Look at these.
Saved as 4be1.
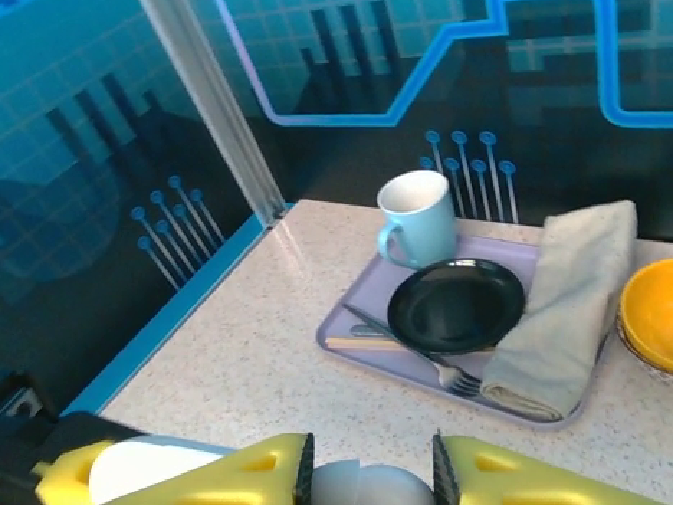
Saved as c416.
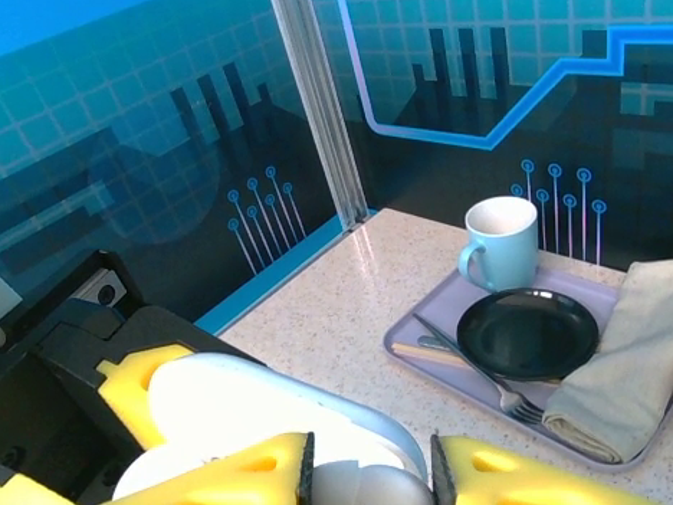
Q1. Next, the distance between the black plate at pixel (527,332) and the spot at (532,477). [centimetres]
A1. 58 cm.

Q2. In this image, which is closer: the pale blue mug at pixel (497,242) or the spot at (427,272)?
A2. The pale blue mug at pixel (497,242).

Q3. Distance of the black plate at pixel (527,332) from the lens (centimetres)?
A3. 61 cm.

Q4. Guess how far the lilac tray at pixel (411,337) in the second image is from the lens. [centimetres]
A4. 67 cm.

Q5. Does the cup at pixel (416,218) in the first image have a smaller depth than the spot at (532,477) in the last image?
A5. Nope.

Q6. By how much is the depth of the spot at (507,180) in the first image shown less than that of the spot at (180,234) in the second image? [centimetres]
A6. 11 cm.

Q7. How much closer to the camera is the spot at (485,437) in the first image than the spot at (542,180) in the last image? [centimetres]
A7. 19 cm.

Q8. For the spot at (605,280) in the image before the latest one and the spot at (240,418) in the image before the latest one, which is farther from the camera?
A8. The spot at (240,418) in the image before the latest one.

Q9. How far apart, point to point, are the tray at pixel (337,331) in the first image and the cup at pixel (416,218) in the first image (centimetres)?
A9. 16 cm.

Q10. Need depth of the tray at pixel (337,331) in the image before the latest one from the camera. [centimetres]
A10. 66 cm.

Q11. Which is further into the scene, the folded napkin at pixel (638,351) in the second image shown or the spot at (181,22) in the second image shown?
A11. The spot at (181,22) in the second image shown.

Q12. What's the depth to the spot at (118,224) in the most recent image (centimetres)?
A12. 73 cm.

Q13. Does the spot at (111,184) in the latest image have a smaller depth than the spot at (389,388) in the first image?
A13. Nope.

